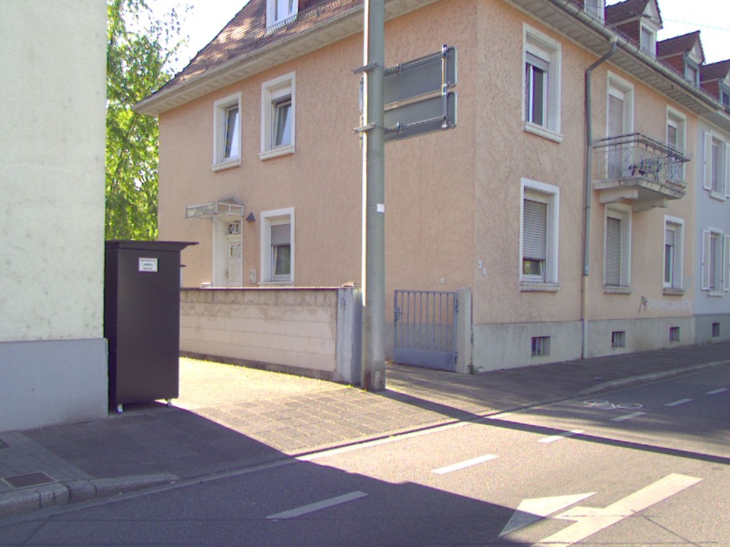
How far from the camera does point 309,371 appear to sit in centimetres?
1055

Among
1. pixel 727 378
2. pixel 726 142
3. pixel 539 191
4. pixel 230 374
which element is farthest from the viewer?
pixel 726 142

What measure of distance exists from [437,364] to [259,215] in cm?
670

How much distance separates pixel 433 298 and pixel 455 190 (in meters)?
2.11

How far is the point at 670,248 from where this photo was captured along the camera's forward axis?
20474mm

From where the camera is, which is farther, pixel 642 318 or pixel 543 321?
pixel 642 318

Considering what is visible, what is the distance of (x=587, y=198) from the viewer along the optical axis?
53.1 ft

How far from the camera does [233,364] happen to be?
1135 cm

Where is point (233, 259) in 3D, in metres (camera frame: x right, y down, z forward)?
(-3.82, -0.41, 18.17)

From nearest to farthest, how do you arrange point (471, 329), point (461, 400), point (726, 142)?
point (461, 400) < point (471, 329) < point (726, 142)

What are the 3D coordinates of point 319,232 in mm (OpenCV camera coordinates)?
(-1107, -945, 15337)

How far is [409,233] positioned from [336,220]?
2.11 m

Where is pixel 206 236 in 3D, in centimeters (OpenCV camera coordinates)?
(-471, -106, 1849)

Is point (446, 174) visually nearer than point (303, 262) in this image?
Yes

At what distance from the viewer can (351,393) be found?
9.11 metres

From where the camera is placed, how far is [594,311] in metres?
16.5

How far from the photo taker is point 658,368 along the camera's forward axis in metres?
14.1

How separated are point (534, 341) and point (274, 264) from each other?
6.70m

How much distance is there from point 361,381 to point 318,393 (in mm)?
1360

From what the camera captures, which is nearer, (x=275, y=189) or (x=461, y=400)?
(x=461, y=400)

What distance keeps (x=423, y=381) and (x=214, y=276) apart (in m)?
9.26

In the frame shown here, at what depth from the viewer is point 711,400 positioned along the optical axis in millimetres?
10626

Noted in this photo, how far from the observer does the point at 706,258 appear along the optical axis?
75.1ft
